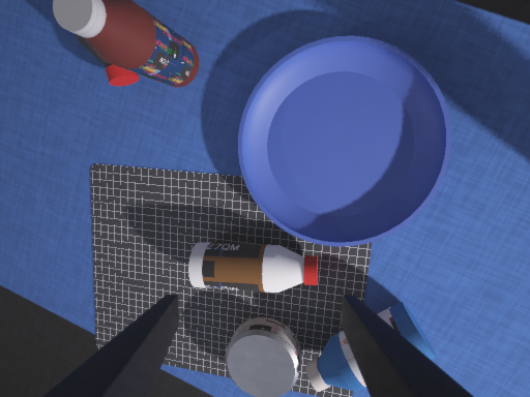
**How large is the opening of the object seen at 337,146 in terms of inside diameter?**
Approx. 7.6 inches.

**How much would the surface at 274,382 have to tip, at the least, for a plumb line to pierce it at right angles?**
Approx. 0°.

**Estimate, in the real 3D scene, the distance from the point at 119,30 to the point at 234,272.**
Approx. 9.1 inches.

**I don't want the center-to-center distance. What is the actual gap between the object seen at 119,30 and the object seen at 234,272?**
Approx. 6.8 inches.

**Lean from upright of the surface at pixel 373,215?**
Approx. 59°.

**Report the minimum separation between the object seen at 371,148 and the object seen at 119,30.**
Approx. 2.8 inches.

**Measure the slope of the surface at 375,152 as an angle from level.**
Approx. 0°.

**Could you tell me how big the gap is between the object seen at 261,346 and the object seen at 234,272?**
Approx. 1.8 inches.

